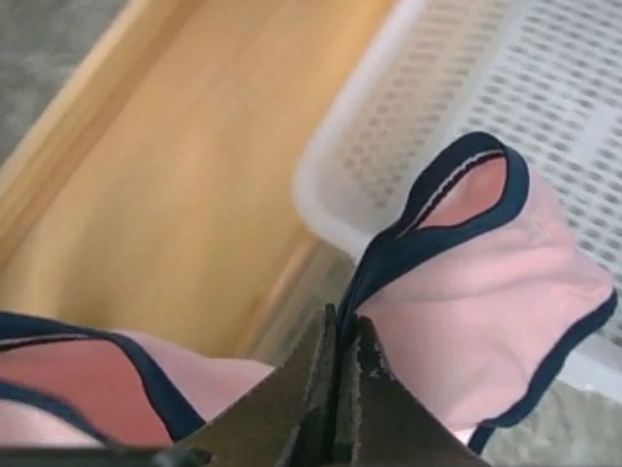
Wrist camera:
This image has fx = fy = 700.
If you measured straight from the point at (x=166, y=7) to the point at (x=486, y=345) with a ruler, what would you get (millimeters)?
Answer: ~490 mm.
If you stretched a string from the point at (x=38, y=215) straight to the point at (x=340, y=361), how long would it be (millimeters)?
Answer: ~492 mm.
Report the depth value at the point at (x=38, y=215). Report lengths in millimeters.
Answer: ~558 mm.
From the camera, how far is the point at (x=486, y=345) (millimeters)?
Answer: ~144 mm.
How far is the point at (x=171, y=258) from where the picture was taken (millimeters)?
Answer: ~525 mm.
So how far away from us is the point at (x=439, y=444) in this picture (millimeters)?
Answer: ~79 mm.
